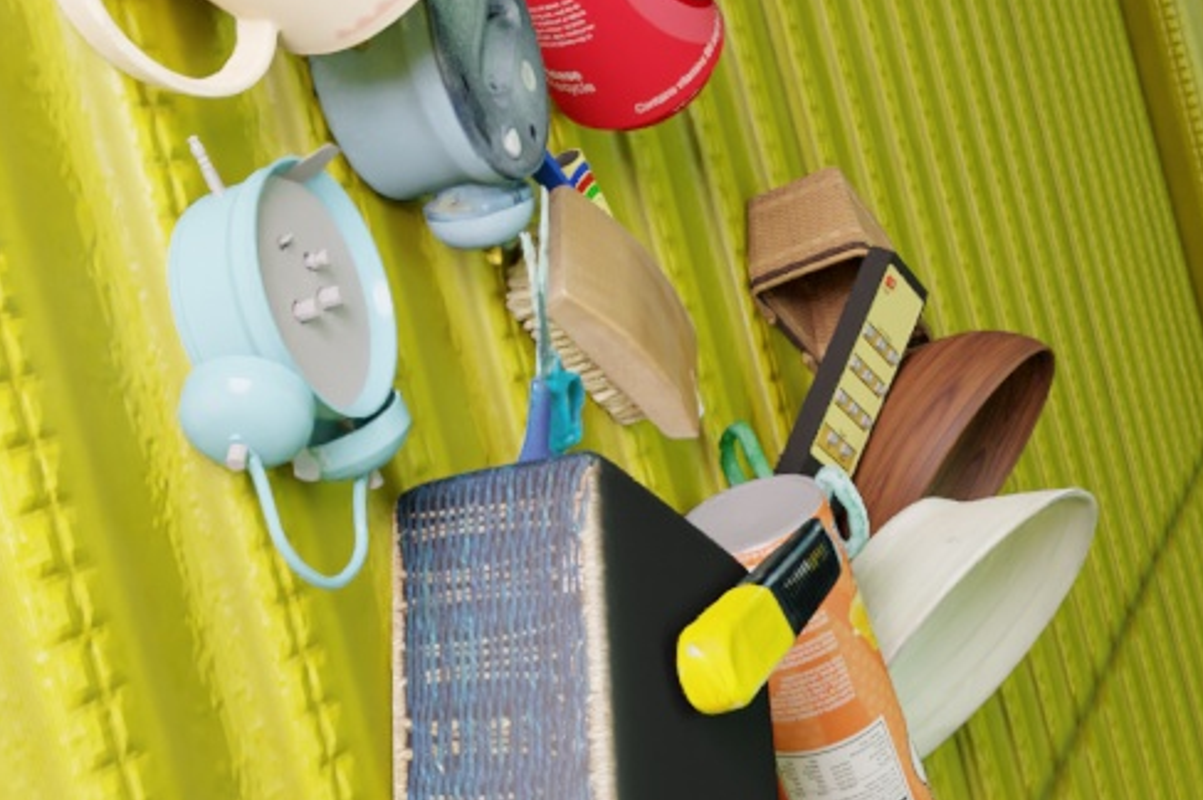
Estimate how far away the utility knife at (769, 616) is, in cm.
75.4
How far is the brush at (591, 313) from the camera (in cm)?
84.6
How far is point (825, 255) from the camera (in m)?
1.094
